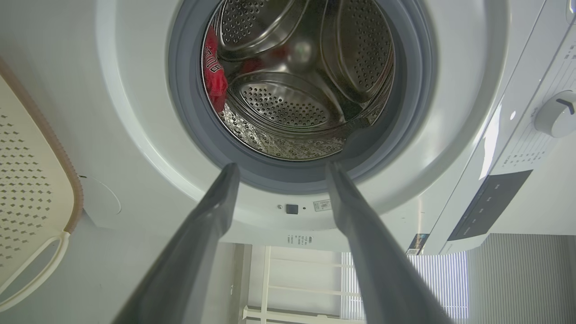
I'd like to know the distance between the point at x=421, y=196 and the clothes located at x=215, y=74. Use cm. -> 39.4 cm
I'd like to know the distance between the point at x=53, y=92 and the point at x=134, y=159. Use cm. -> 14.5 cm
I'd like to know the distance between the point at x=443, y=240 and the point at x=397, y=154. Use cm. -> 21.3 cm
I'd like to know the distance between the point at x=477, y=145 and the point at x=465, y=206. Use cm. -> 11.9 cm
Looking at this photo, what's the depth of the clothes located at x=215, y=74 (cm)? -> 38.0 cm
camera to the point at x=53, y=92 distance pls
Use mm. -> 308 mm
